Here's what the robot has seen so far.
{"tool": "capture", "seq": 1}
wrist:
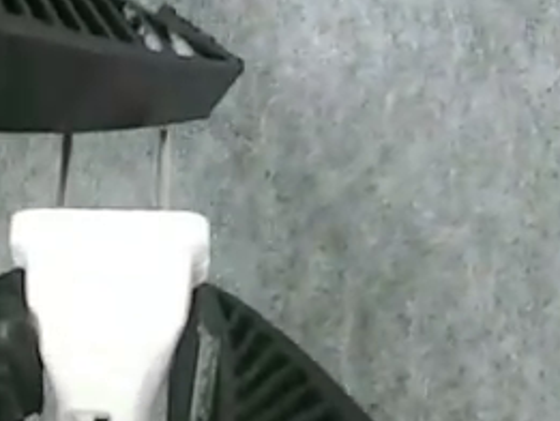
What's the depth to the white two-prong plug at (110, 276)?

About 127mm

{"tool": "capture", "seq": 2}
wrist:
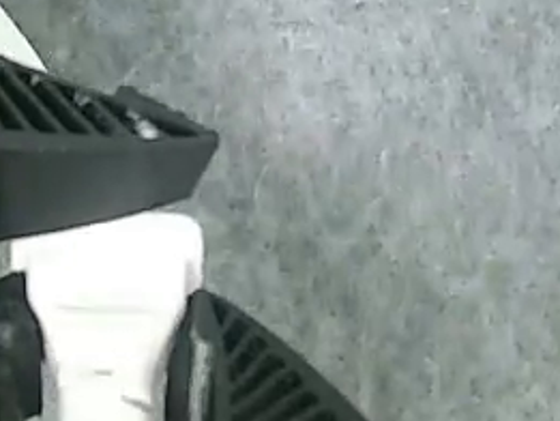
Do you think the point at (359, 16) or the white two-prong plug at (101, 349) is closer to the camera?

The white two-prong plug at (101, 349)

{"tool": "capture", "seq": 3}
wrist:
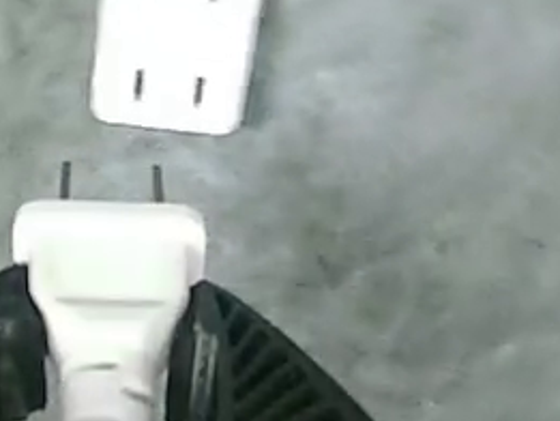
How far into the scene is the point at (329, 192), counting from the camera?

About 238mm

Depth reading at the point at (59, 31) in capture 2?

About 273mm

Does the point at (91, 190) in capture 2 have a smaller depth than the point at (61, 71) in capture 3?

Yes

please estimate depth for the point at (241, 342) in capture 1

About 124mm

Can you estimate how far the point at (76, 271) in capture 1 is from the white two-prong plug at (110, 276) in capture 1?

About 5mm

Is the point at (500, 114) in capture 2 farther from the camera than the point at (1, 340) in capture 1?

Yes

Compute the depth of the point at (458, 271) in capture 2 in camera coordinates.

About 327mm

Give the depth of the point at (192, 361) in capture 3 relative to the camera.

About 123mm

